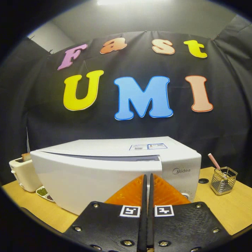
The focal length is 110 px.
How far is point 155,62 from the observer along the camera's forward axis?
63.8cm

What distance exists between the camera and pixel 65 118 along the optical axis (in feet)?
2.347

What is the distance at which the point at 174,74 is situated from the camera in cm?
60.9

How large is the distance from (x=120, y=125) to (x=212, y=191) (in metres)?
0.589

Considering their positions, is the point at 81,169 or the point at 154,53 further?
the point at 154,53

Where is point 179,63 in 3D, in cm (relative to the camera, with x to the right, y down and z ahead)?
(33.5, -50.0, 61.0)

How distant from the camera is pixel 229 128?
0.476m

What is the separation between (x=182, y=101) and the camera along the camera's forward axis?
1.933 ft

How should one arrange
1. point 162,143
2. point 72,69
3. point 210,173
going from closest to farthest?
point 162,143 < point 210,173 < point 72,69

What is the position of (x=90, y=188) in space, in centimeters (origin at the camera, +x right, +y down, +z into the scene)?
(-6.6, 11.8, 16.2)

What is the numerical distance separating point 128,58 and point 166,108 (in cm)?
48.7

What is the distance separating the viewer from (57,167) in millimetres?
181

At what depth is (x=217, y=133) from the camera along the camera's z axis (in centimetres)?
51.1

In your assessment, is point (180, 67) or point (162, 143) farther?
point (180, 67)

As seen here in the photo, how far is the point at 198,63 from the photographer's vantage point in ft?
1.926

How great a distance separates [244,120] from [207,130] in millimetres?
304

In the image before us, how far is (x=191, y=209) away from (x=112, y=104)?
664 millimetres
